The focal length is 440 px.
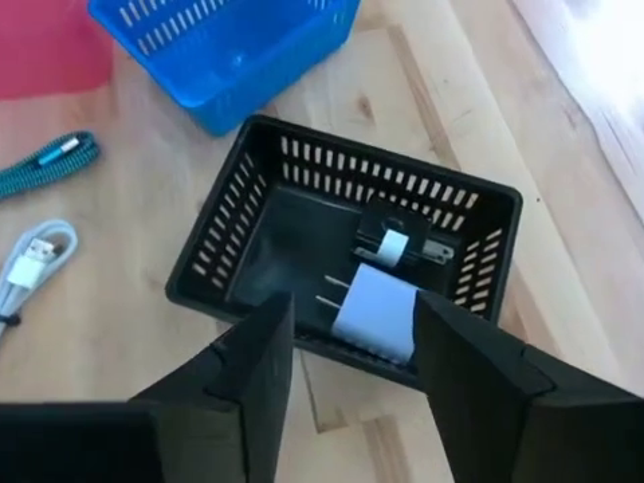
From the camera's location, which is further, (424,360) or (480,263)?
(480,263)

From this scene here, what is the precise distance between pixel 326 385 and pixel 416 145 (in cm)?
16.7

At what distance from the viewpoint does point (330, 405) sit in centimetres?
24.1

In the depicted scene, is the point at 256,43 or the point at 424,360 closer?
the point at 424,360

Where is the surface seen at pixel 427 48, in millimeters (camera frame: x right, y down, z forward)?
(79, -145, 327)

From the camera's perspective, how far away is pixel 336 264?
0.27 m

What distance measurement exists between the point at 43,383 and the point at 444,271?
0.24 meters

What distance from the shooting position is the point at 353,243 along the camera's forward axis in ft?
0.82

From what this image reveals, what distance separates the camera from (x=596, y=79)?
0.32 metres

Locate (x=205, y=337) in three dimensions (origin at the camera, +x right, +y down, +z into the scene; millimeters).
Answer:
(-68, 56, 255)

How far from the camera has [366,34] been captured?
33.3cm

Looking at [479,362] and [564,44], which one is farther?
[564,44]

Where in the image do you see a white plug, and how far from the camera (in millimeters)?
(372, 307), 231 millimeters

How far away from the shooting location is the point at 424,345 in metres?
0.10

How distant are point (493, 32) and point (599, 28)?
82 millimetres

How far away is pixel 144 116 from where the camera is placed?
30.9 cm

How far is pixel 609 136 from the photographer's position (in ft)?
0.98

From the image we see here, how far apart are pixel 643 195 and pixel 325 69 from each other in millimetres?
232
